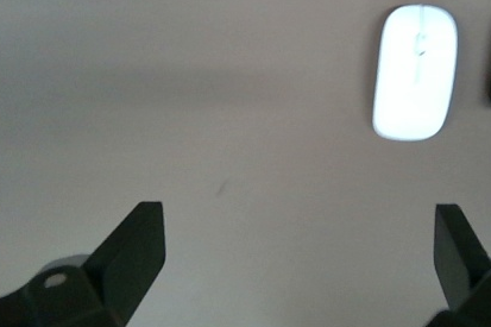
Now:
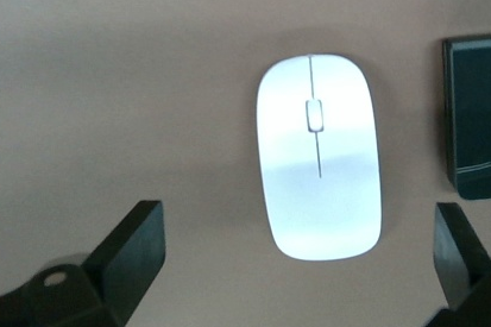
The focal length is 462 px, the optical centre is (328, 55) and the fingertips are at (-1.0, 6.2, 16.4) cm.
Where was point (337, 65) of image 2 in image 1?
[438, 14]
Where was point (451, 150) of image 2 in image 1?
out of view
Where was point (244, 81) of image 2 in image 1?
[372, 16]
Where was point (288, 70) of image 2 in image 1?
[407, 13]
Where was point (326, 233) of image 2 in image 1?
[409, 120]
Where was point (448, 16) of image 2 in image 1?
out of view
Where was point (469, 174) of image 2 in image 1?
out of view
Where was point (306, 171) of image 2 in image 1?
[407, 78]
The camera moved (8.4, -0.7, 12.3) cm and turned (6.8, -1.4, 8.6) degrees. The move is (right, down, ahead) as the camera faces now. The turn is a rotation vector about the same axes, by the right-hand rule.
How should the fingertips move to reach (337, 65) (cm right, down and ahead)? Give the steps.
Same point in image 1: (438, 14)
Lens distortion: small
Corrected for the turn = (438, 14) rotated by (-6.8, 1.4, -8.6) degrees = (446, 52)
Disparity in x = 446 − 337 = 109 px
Pixels from centre = 446 − 328 = 118 px
Depth = (focal length × move right − pixels from centre × move ahead) ÷ disparity = (462 × 8.4 − 118 × 12.3) ÷ 109 = (3880.8 − 1451.4) ÷ 109 = 2429.4 ÷ 109 = 22.3 cm
Right of the camera = (x − centre x) × depth ÷ focal length = (337 − 328) × 22.3 ÷ 462 = 0.4 cm
Down from the camera = (y − centre y) × depth ÷ focal length = (65 − 55) × 22.3 ÷ 462 = 0.5 cm
From the fingertips = (right, down, depth) − fingertips = (0.4, 0.5, 22.3) − (-1.0, 6.2, 16.4) = (1.4, -5.7, 5.9) cm
Between the fingers? no
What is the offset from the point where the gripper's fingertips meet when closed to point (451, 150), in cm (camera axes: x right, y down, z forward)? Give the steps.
Same point in image 1: out of view, so can't triangulate
Estimated depth ≈ 23.0 cm
Right of the camera = (x − centre x) × depth ÷ focal length = (451 − 328) × 23.0 ÷ 462 = 6.1 cm
Down from the camera = (y − centre y) × depth ÷ focal length = (150 − 55) × 23.0 ÷ 462 = 4.7 cm
From the fingertips = (right, down, depth) − fingertips = (6.1, 4.7, 23.0) − (-1.0, 6.2, 16.4) = (7.1, -1.5, 6.6) cm
Between the fingers? no
